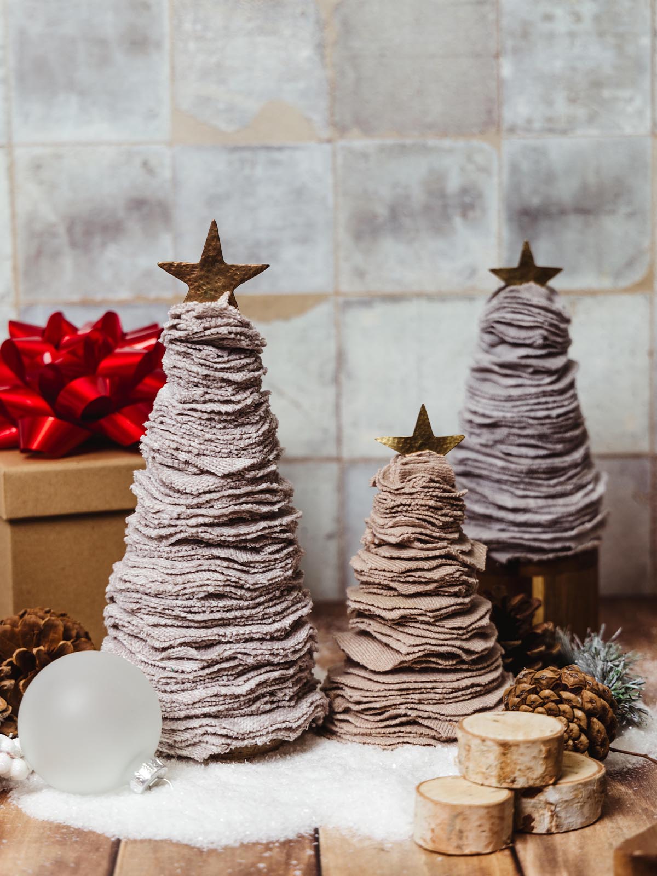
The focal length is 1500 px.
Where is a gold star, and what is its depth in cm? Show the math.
Pixel: (211, 272)
Edges: (159, 265), (267, 267)
Size in the image = √((267 - 159)² + (267 - 265)²) = 108 px
Physical size ≈ 6.3 cm
Distance from the camera = focal length × physical size / size in the image = 1500 × 6.3 / 108 = 87.5 cm
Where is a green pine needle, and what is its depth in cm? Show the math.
Pixel: (608, 669)
Edges: (560, 627), (647, 713)
Size in the image = √((647 - 560)² + (713 - 627)²) = 122 px
Physical size ≈ 7.7 cm
Distance from the camera = focal length × physical size / size in the image = 1500 × 7.7 / 122 = 94.7 cm
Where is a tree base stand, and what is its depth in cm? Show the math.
Pixel: (552, 588)
Edges: (480, 572), (597, 599)
Size in the image = √((597 - 480)² + (599 - 572)²) = 120 px
Physical size ≈ 8.4 cm
Distance from the camera = focal length × physical size / size in the image = 1500 × 8.4 / 120 = 105.0 cm
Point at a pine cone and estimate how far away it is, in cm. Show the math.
Pixel: (569, 705)
Edges: (518, 675), (615, 733)
Size in the image = √((615 - 518)² + (733 - 675)²) = 113 px
Physical size ≈ 6.4 cm
Distance from the camera = focal length × physical size / size in the image = 1500 × 6.4 / 113 = 85.0 cm
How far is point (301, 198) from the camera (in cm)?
121.5
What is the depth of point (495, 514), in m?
1.044
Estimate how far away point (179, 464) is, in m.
0.862
